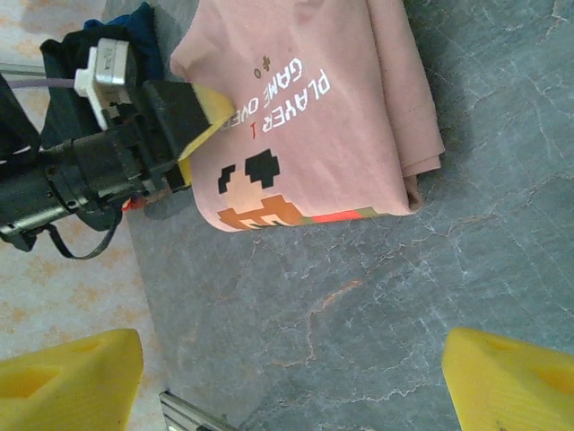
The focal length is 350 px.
point (176, 396) camera range (mm)	673
point (403, 316) to point (261, 233) dist (mm)	162
point (460, 225)/point (240, 139) closer to camera	point (460, 225)
point (403, 316) camera distance (mm)	240
point (410, 377) or point (482, 180) in front	point (482, 180)
camera depth of point (261, 233) (mm)	352
